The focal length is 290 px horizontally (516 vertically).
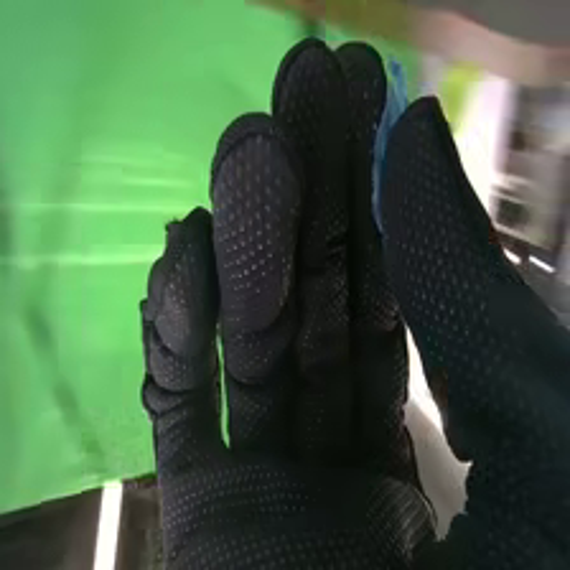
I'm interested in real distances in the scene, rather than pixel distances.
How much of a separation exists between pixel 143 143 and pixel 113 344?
465 mm

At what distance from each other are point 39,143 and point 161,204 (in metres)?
0.39

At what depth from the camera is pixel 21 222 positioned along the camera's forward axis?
0.96 m

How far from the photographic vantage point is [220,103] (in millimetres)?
1154

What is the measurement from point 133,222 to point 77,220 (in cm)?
18.0

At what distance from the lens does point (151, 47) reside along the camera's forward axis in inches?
40.47

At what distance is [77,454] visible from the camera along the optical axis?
1.15 meters

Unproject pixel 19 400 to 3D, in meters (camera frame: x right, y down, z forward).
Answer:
(-0.978, 0.241, 1.039)

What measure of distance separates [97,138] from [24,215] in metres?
0.27

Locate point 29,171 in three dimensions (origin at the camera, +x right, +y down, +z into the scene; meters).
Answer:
(-0.858, -0.208, 0.946)

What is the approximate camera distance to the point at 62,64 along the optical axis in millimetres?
936

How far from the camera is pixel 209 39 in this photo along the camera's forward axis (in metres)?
1.09

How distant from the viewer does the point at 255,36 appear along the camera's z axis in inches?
45.35

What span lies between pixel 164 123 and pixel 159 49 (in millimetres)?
145

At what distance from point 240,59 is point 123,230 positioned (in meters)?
0.59

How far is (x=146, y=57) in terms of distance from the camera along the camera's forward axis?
1.03 m

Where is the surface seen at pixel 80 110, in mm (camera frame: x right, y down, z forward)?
(-713, -333, 977)

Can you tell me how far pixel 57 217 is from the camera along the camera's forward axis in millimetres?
1000
